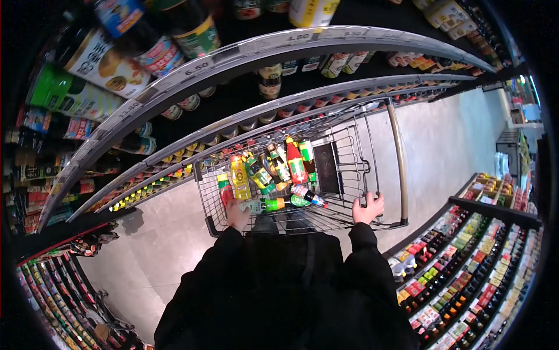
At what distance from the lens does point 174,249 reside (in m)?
1.336

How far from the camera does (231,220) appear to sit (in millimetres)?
563

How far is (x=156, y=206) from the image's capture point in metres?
1.339

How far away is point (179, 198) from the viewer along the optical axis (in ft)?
4.363

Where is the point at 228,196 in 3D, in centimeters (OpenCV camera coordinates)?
(-24.0, 8.1, 85.8)

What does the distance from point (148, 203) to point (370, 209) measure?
5.573 ft

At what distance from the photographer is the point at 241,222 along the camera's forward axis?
54.5 cm

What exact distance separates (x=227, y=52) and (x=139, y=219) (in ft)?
5.922

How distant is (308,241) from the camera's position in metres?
0.554

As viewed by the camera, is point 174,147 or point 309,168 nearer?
point 174,147

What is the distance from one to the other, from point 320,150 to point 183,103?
1.960 feet

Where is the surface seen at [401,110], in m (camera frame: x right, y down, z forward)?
(1.270, -0.700, 1.390)

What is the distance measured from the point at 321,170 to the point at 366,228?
15.10 inches

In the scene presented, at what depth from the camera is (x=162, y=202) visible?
1.332m

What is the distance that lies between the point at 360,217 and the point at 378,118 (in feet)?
3.848

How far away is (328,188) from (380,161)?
98.8 cm

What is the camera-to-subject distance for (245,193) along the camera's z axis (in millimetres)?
891

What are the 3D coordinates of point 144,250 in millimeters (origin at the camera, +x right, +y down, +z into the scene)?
(-1290, 687, 1283)

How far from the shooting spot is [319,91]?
1.690ft
